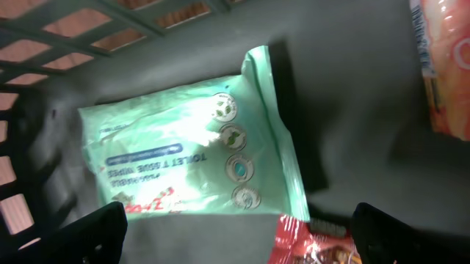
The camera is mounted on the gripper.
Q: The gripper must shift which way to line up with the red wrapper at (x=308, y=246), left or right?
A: Right
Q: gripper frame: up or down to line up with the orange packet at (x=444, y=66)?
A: Up
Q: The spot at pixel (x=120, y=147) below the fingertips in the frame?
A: No
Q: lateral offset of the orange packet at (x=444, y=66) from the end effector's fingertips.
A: Right 3.1 inches
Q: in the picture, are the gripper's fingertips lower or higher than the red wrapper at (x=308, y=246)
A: Higher
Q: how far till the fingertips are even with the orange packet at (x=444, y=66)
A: 0.8 inches
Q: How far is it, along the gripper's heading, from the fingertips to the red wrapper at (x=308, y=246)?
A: 0.6 inches
